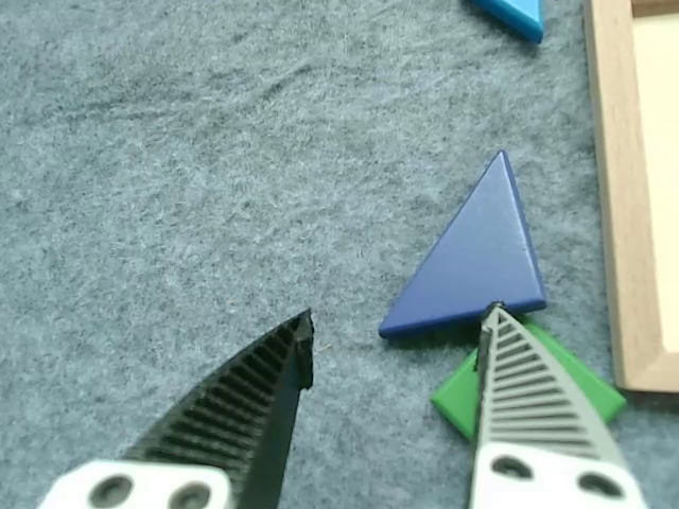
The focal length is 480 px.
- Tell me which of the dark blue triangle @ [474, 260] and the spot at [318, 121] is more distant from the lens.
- The spot at [318, 121].
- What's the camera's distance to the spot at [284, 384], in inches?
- Approx. 4.1 in.
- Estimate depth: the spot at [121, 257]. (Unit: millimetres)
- Approx. 176 mm.
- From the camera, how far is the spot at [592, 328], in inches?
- Approx. 5.3 in.
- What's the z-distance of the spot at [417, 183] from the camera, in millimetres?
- Approx. 153 mm.
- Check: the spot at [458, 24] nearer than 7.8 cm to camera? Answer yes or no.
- No.
